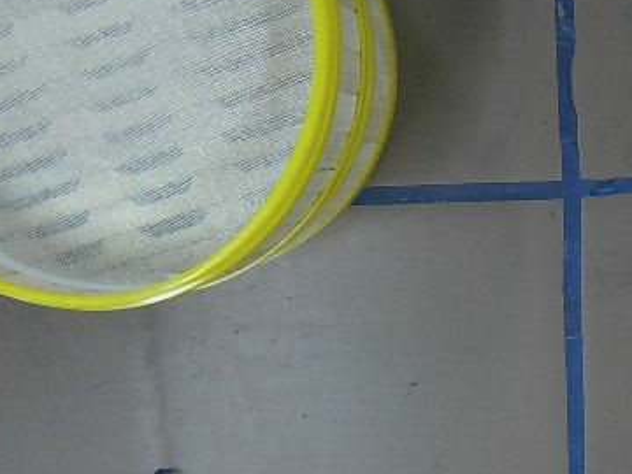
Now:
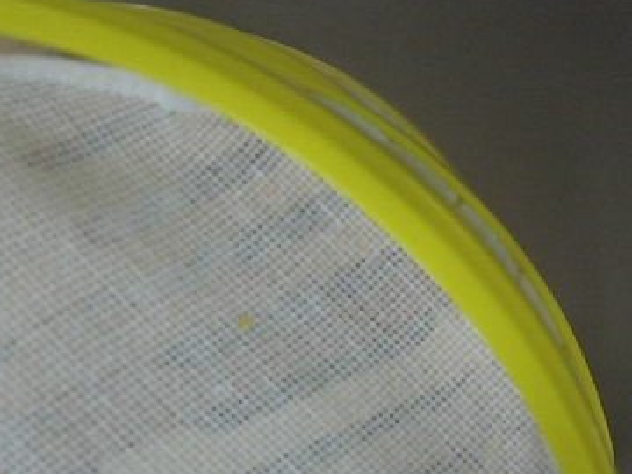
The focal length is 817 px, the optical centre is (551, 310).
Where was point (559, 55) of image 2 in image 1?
out of view
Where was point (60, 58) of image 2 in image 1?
out of view
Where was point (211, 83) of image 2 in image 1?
out of view
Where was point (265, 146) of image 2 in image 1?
out of view
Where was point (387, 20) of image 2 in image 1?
out of view
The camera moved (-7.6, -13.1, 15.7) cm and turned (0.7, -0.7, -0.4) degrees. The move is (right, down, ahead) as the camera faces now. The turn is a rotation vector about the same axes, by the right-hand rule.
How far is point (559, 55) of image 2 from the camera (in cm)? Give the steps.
Same point in image 1: out of view, so can't triangulate
Estimated depth ≈ 26.2 cm
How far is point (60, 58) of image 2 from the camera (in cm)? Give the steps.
Same point in image 1: out of view, so can't triangulate
Estimated depth ≈ 13.2 cm
